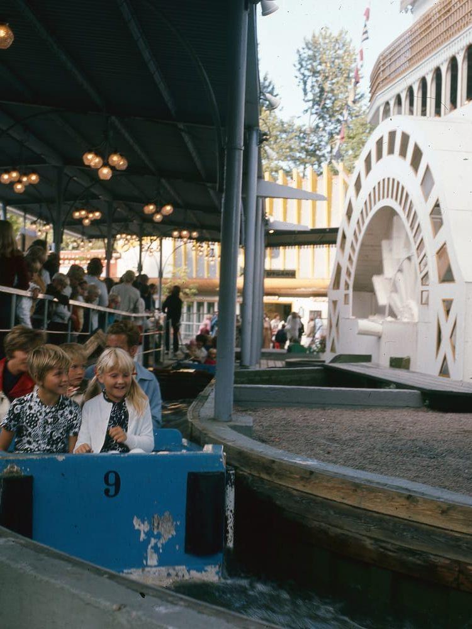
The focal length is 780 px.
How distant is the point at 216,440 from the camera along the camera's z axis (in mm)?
6094

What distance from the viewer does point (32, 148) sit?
16.6 m

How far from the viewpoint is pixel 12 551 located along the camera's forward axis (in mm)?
2338

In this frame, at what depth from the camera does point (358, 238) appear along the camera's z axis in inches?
924

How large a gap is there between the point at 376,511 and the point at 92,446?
65.0 inches

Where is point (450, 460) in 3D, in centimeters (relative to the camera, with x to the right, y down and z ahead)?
(177, 121, 645)

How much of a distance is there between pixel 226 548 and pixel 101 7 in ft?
22.8

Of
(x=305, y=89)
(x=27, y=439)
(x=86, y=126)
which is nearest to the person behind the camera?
(x=27, y=439)

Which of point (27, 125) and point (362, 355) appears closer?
point (27, 125)

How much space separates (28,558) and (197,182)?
16.9 metres

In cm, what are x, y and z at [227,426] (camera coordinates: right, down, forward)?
(-7, 96, 665)

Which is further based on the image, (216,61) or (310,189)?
(310,189)

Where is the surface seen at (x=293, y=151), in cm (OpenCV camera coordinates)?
(415, -1178, 5638)

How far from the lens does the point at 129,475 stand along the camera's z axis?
13.6ft

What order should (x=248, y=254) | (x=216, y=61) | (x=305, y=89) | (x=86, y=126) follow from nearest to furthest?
(x=216, y=61) → (x=248, y=254) → (x=86, y=126) → (x=305, y=89)

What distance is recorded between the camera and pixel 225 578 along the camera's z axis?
4.53 meters

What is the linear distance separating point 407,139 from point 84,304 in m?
10.5

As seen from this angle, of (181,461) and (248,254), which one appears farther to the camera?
(248,254)

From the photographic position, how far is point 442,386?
1137 centimetres

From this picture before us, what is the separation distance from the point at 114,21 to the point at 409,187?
31.5 ft

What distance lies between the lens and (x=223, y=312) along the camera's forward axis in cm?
721

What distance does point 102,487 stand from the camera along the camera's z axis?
411 centimetres

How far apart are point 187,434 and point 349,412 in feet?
7.82
